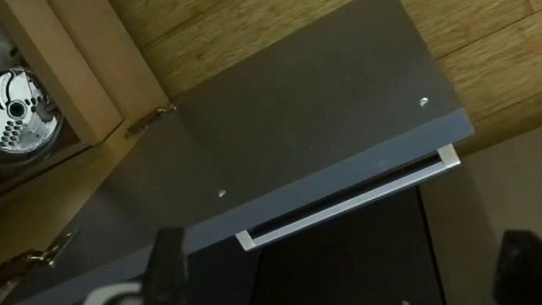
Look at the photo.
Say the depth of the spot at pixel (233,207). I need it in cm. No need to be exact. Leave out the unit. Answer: 40
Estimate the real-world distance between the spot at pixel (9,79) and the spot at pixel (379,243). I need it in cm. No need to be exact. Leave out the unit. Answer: 65
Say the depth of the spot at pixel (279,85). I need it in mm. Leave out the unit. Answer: 678
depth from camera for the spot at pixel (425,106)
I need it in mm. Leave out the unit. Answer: 391
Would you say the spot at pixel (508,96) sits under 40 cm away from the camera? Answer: No
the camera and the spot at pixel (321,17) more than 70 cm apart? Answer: Yes
